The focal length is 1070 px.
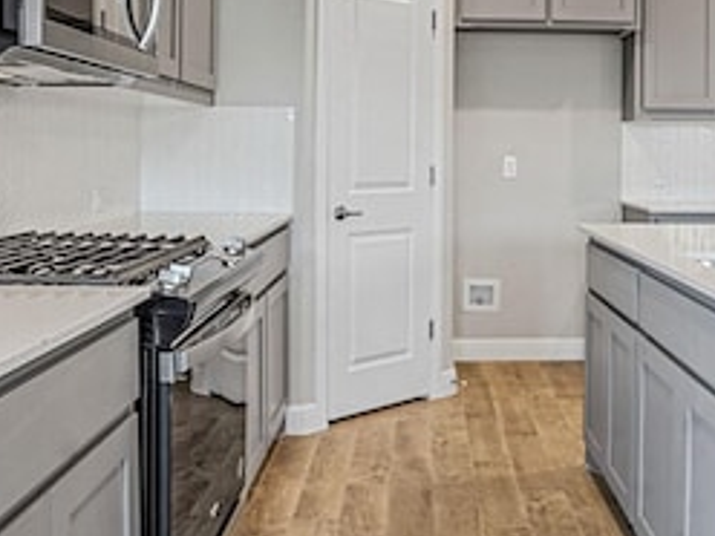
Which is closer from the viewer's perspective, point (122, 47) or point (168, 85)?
point (122, 47)

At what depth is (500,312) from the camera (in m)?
5.99

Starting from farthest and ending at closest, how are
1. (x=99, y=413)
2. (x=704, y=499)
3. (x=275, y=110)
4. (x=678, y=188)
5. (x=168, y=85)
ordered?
(x=678, y=188)
(x=275, y=110)
(x=168, y=85)
(x=704, y=499)
(x=99, y=413)

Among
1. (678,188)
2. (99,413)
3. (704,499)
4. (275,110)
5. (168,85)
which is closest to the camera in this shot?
(99,413)

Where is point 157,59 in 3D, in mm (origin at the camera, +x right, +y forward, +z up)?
(-564, 3086, 596)

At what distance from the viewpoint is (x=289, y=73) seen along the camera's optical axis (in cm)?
439

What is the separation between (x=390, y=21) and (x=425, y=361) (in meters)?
1.56

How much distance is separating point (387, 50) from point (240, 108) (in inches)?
28.5

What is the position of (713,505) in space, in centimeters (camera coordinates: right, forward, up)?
(72, 212, -48)

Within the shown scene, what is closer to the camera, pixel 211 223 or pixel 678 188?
pixel 211 223

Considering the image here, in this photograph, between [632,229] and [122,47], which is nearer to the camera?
[122,47]

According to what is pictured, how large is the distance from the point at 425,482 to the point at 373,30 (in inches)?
77.5

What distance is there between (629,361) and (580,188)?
3047mm

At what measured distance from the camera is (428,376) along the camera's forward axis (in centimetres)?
501

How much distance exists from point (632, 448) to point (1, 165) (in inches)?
73.2

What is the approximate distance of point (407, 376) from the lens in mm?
4908

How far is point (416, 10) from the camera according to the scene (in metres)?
4.78

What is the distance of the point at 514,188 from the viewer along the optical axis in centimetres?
591

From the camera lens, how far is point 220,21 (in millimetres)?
4365

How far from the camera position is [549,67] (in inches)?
229

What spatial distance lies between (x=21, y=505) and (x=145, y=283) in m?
0.67

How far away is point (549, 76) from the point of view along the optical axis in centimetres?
582

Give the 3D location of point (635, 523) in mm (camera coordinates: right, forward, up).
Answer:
(765, 2914, -698)
